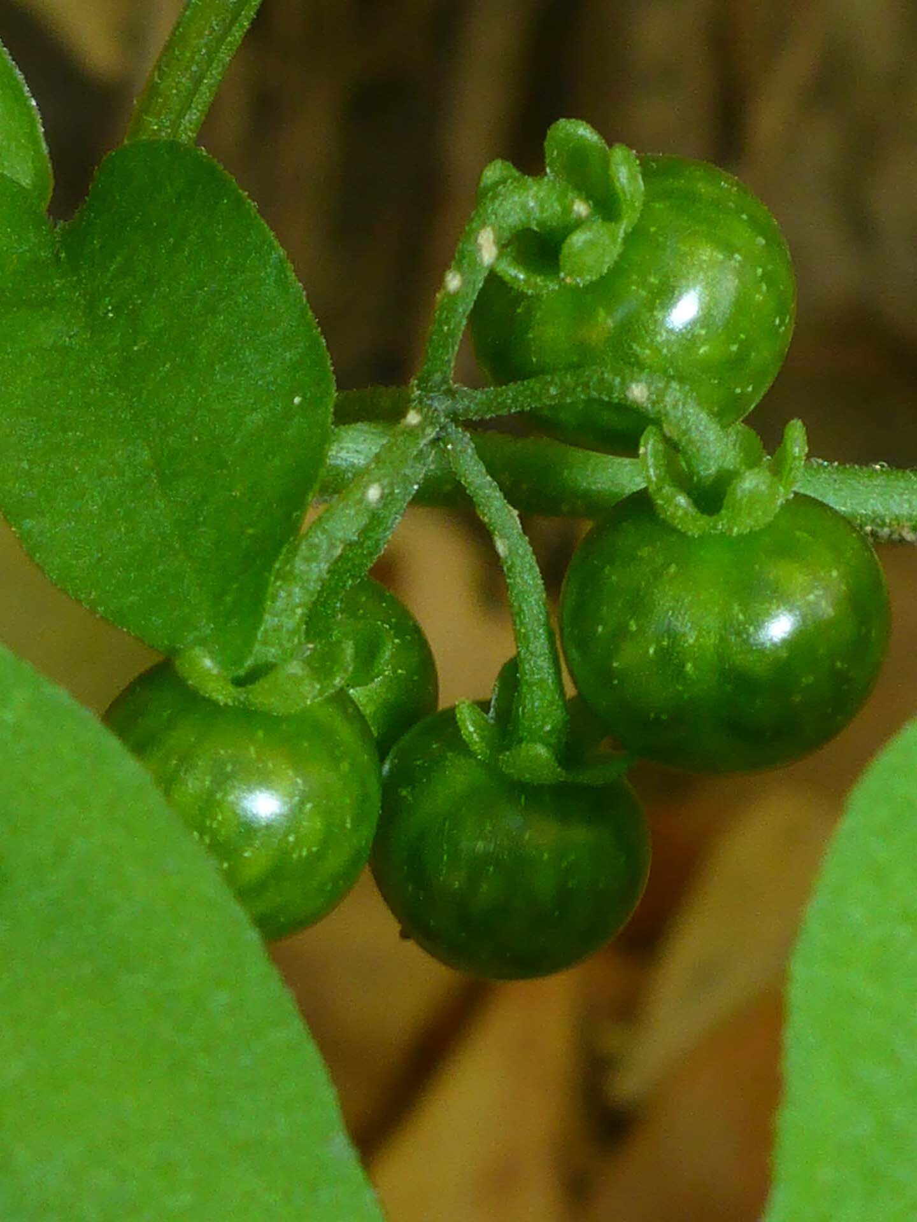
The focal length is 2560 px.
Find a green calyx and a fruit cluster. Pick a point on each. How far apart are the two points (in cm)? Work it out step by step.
Green calyx: at (533, 753), depth ≈ 5.7 cm
Fruit cluster: at (621, 622), depth ≈ 5.5 cm
Offset in the image plane ≈ 0.3 cm
Depth offset = 5.7 − 5.5 = 0.2 cm
Total distance = √(offset in the image plane² + depth offset²) = √(0.3² + 0.2²) = 0.4 cm
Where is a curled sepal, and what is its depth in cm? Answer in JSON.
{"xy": [275, 681], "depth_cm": 5.2}
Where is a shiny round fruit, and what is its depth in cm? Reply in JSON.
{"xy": [725, 633], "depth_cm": 5.4}
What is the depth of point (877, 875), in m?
0.039
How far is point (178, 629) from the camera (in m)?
0.050
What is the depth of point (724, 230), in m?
0.056
